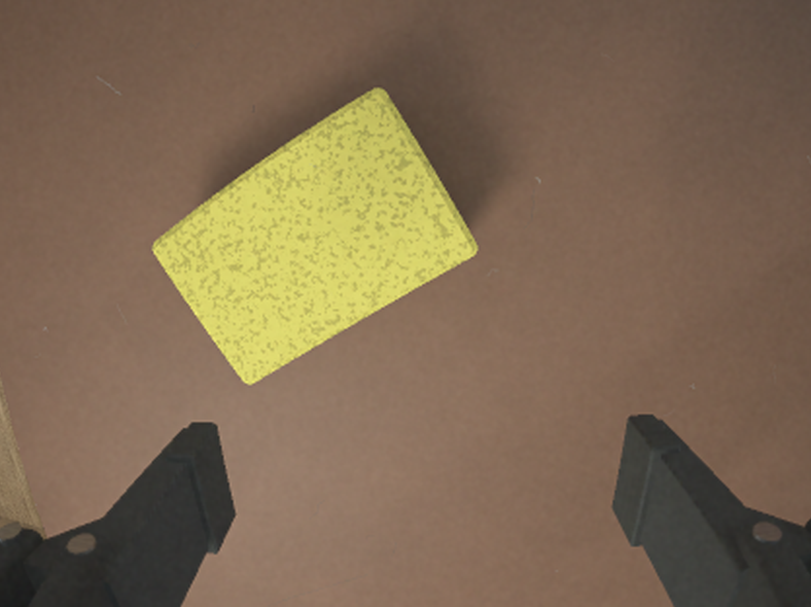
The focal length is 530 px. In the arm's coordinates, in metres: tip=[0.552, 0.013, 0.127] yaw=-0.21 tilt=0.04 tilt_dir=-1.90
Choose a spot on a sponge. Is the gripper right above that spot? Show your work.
Sponge: at (316, 238)
Where the gripper would land: (421, 314)
Offset right in the picture ≈ -0.031 m
Offset up in the picture ≈ 0.036 m
Picture right, in the arm's axes = (cos(yaw), sin(yaw)) = (cos(-0.21), sin(-0.21)) = (0.978, -0.208)
Picture up, in the arm's axes = (-sin(yaw), cos(yaw)) = (0.208, 0.978)
Move = offset right · picture right + offset up · picture up = -0.031 · (0.978, -0.208) + 0.036 · (0.208, 0.978) = (-0.023, 0.042) m
Goal = tip + move = (0.552, 0.013) + (-0.023, 0.042) = (0.529, 0.055) m
Distance to move = √((-0.023)² + 0.042²) = 0.048 m
Lined up (within 0.02 m)? 0.048 ≥ 0.02, so no
